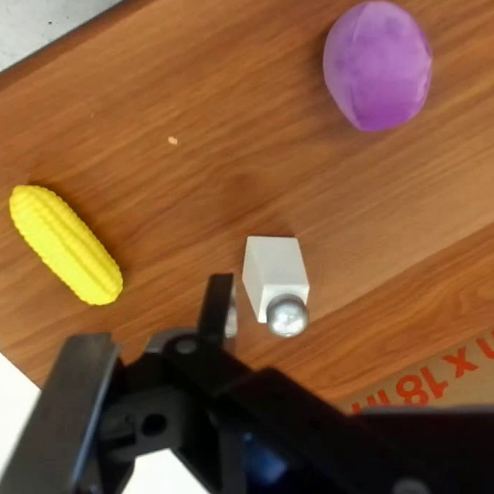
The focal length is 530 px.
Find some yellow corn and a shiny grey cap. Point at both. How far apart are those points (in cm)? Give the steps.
Yellow corn: pixel (66, 244), depth ≈ 31.3 cm
Shiny grey cap: pixel (287, 315), depth ≈ 31.0 cm
Offset in the image plane ≈ 13.7 cm
Depth offset = 31.3 - 31.0 = 0.3 cm
Straight-line distance = sqrt(offset in the image plane^2 + depth offset^2) = sqrt(13.7^2 + 0.3^2) = 13.7 cm
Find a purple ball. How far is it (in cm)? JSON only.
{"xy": [378, 66], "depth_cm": 26.7}
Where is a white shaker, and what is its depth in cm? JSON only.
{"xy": [274, 274], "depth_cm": 32.6}
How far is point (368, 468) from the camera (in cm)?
7.2
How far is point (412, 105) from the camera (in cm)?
28.2
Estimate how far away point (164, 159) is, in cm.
32.8
